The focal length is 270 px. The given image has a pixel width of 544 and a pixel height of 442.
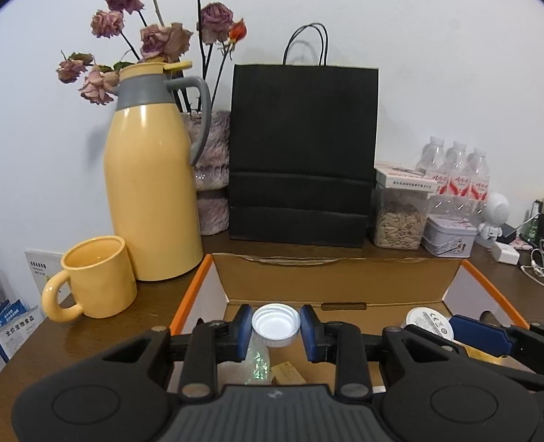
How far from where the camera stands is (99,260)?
320 mm

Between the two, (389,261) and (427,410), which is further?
(389,261)

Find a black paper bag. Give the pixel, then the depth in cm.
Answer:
[301,153], 44.0 cm

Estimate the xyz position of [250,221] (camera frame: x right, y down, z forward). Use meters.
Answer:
(-0.039, 0.001, 0.484)

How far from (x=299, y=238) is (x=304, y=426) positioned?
1.431ft

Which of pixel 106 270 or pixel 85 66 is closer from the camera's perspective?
pixel 106 270

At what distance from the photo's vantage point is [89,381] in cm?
5.0

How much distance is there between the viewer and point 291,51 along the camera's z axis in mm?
468

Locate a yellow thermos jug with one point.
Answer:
(149, 189)

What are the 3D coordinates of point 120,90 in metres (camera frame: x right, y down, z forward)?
(-0.217, -0.195, 0.312)

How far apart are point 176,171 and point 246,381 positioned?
278 millimetres

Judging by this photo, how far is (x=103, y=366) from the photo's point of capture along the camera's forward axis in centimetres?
5.7

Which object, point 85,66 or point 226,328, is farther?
point 85,66

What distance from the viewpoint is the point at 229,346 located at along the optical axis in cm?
9.4

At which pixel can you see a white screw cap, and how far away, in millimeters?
(276, 324), 127 millimeters

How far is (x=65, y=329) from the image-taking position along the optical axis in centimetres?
24.9

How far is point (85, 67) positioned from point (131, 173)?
1.156ft

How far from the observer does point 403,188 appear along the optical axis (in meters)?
0.392

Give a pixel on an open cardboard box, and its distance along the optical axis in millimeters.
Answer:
[334, 267], 295 millimeters

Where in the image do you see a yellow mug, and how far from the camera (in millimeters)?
(95,276), 261 millimeters

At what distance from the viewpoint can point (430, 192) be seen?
1.301 ft

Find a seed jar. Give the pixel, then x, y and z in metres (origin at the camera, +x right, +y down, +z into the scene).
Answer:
(401, 218), at (0.227, -0.008, 0.438)

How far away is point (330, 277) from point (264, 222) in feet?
0.681
